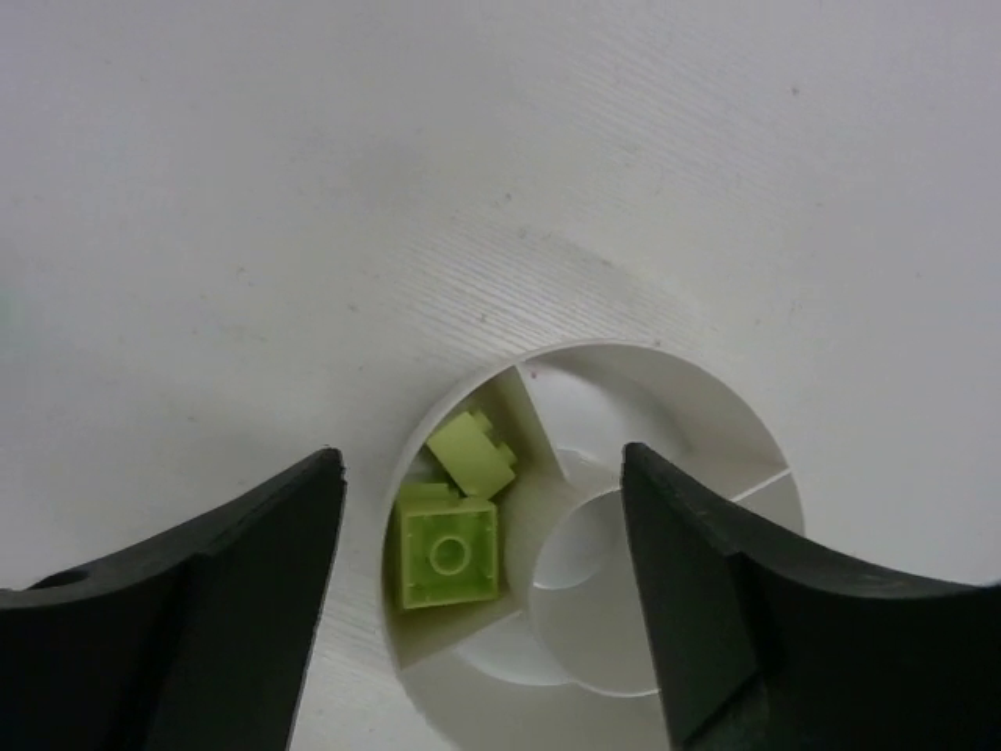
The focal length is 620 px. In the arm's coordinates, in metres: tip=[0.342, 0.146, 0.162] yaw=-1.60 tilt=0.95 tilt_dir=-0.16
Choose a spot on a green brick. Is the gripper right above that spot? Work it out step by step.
Green brick: at (477, 460)
Where the gripper would land: (457, 447)
Error right in the image ≈ 0.007 m
Error up in the image ≈ -0.005 m
Image right, in the arm's axes = (cos(yaw), sin(yaw)) = (cos(-1.60), sin(-1.60)) = (-0.029, -1.000)
Image up, in the arm's axes = (-sin(yaw), cos(yaw)) = (1.000, -0.029)
Move = error right × image right + error up × image up = 0.007 × (-0.029, -1.000) + (-0.005) × (1.000, -0.029) = (-0.005, -0.007) m
Target = tip + move = (0.342, 0.146) + (-0.005, -0.007) = (0.337, 0.139) m
Distance to move = √((-0.005)² + (-0.007)²) = 0.009 m
Lined up (within 0.02 m)? 0.009 < 0.02, so yes
